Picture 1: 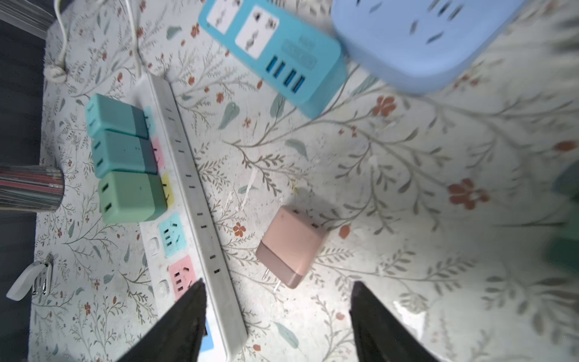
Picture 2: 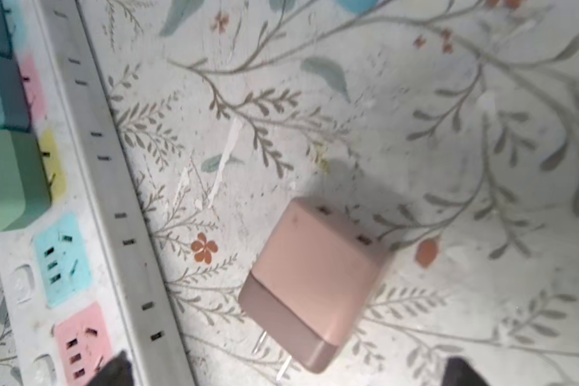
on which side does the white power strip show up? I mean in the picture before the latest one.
left
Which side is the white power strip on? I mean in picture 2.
left
